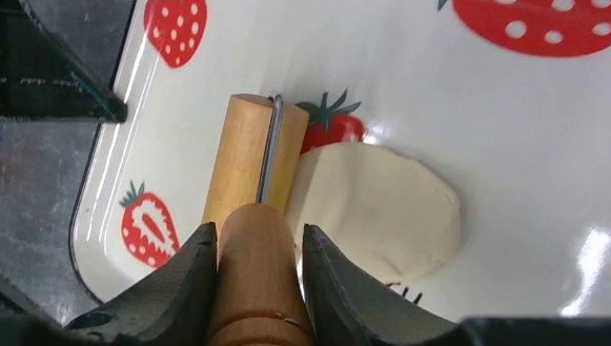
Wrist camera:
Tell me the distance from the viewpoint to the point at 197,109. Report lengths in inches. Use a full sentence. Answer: The camera sees the point at 197,109 at a depth of 11.0 inches.
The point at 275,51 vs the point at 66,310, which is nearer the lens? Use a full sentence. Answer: For the point at 275,51 versus the point at 66,310, closer to the camera is the point at 275,51.
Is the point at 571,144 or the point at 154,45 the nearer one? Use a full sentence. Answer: The point at 571,144 and the point at 154,45 differ in depth, and the closer of them is the point at 571,144.
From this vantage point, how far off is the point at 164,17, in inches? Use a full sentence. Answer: The z-distance from the camera to the point at 164,17 is 11.4 inches.
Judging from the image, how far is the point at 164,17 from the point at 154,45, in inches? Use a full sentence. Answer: The vector from the point at 164,17 to the point at 154,45 has a length of 0.8 inches.
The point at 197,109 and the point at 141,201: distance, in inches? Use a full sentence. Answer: Taking depth into account, the point at 197,109 and the point at 141,201 are 2.9 inches apart.
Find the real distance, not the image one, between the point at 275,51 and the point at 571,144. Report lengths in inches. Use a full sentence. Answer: The distance from the point at 275,51 to the point at 571,144 is 6.0 inches.
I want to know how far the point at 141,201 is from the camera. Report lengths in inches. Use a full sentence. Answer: From where the picture was taken, the point at 141,201 is about 11.7 inches away.
